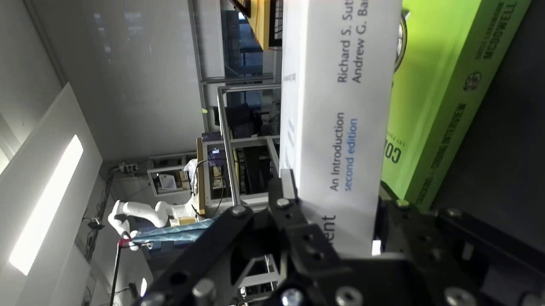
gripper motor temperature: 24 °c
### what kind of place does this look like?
a robotics lab or workshop

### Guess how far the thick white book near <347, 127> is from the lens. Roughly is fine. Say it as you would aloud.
Twelve centimetres.

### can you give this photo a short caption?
gripper reaching for a thick white book

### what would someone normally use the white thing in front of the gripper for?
it's a textbook, so it's for reading and studying a subject.

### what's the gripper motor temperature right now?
24 °c

